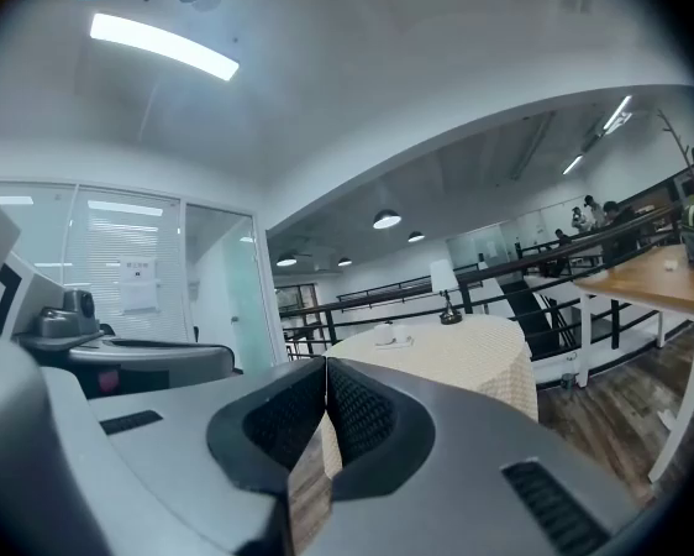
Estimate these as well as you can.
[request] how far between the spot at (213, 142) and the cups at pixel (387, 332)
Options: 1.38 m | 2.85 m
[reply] 2.85 m
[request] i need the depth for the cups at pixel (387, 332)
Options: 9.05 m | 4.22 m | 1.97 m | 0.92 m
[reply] 0.92 m
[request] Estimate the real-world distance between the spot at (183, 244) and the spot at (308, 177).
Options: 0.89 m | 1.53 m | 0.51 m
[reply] 1.53 m
